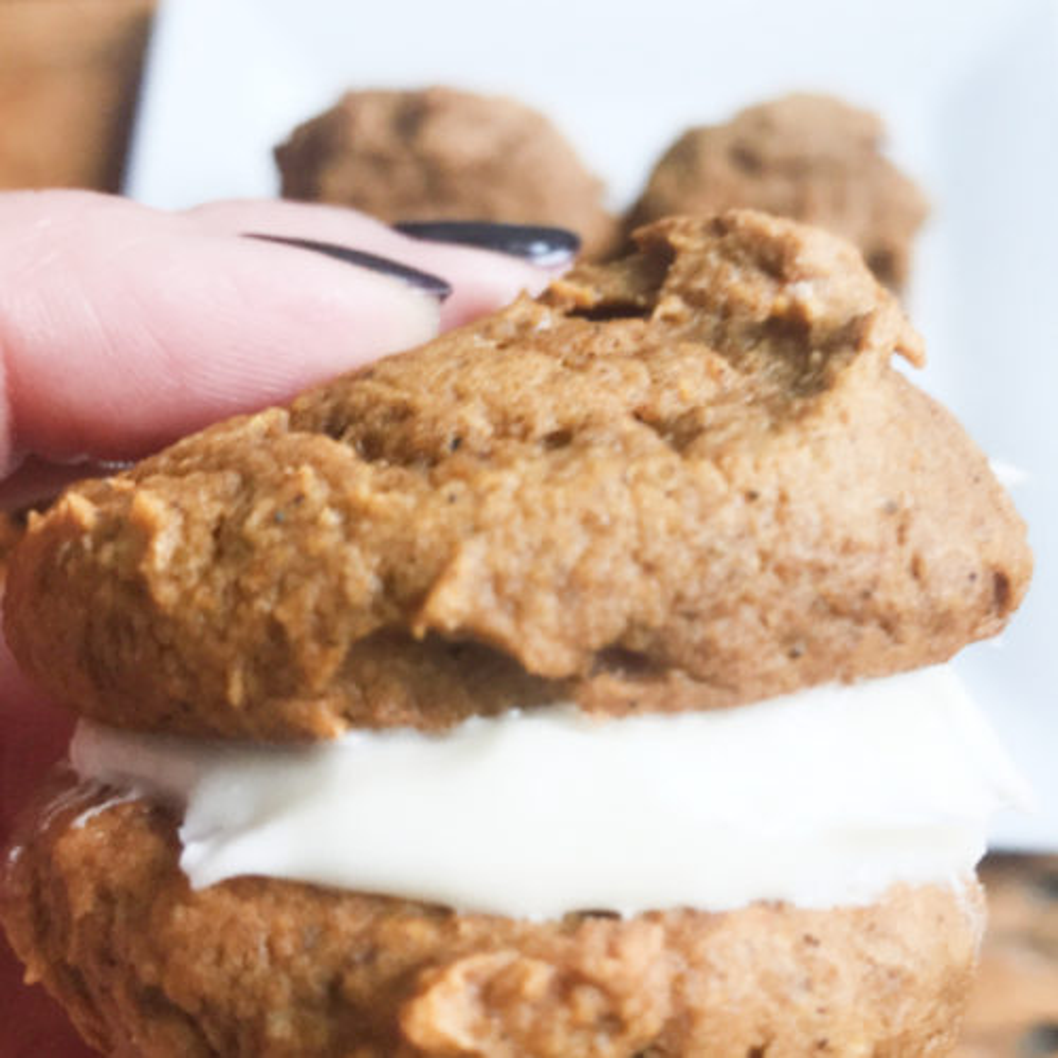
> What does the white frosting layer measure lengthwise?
0.067 metres
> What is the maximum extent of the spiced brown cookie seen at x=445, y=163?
0.046 metres
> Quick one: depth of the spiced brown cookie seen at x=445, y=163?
0.283 metres
